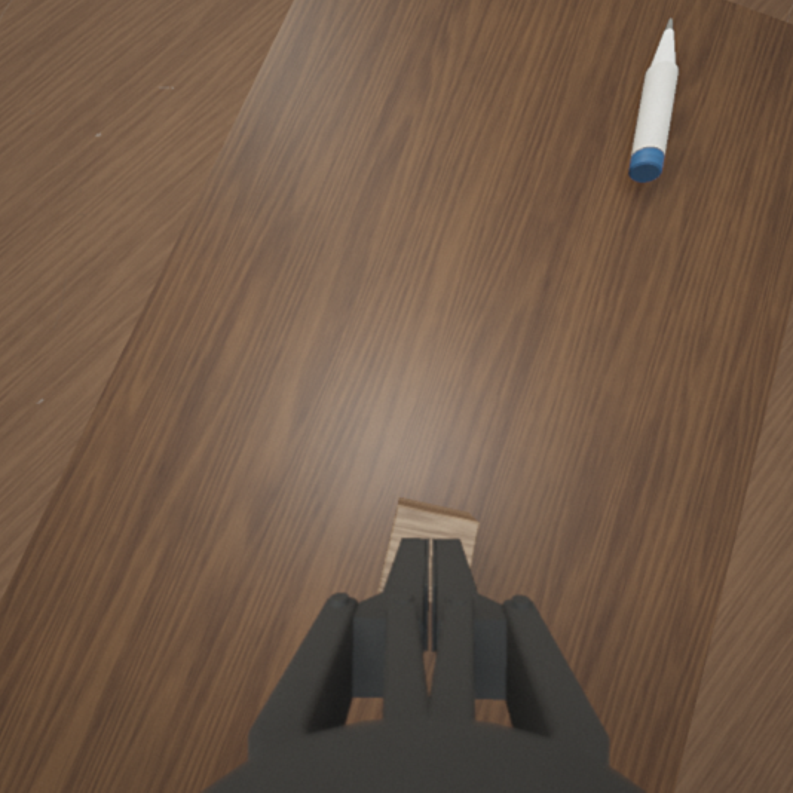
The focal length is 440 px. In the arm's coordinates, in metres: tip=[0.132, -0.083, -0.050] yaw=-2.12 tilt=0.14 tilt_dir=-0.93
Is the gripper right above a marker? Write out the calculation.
Marker: pixel (655, 112)
Where the gripper would land: (427, 548)
Error right in the picture ≈ 0.123 m
Error up in the picture ≈ 0.228 m
Picture right, in the arm's axes = (cos(yaw), sin(yaw)) = (cos(-2.12), sin(-2.12)) = (-0.522, -0.853)
Picture up, in the arm's axes = (-sin(yaw), cos(yaw)) = (0.853, -0.522)
Move = error right · picture right + error up · picture up = 0.123 · (-0.522, -0.853) + 0.228 · (0.853, -0.522) = (0.130, -0.224) m
New position = tip + move = (0.132, -0.083) + (0.130, -0.224) = (0.262, -0.307) m
Length of the move = √(0.130² + (-0.224)²) = 0.259 m
Lined up (within 0.02 m)? 0.259 ≥ 0.02, so no
